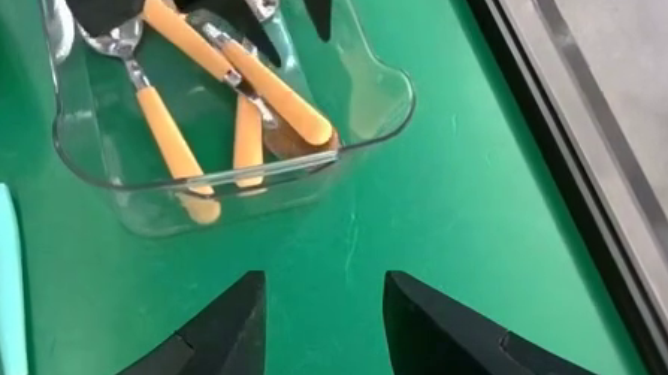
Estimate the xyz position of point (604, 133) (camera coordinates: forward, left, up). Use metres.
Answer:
(1.623, -0.849, 0.167)

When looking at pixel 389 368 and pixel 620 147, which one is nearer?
pixel 389 368

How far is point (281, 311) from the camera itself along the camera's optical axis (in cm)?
29.3

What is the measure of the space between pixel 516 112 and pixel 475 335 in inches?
14.28

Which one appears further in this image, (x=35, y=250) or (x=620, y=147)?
(x=620, y=147)

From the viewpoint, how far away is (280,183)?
12.56 inches

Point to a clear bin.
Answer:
[390, 97]

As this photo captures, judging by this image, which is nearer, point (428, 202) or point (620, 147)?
point (428, 202)

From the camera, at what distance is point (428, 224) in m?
0.345

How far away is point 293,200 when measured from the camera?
1.062ft

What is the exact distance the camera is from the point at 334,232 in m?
0.323

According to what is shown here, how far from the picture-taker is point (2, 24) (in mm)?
316

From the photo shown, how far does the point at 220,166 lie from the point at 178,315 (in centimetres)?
10.0

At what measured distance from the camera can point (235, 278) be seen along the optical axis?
0.293 metres

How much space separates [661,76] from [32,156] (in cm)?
202.6

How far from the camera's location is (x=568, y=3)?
180.4 cm

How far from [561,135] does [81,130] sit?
347 millimetres

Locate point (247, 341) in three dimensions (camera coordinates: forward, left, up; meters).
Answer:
(0.075, 0.014, -0.024)
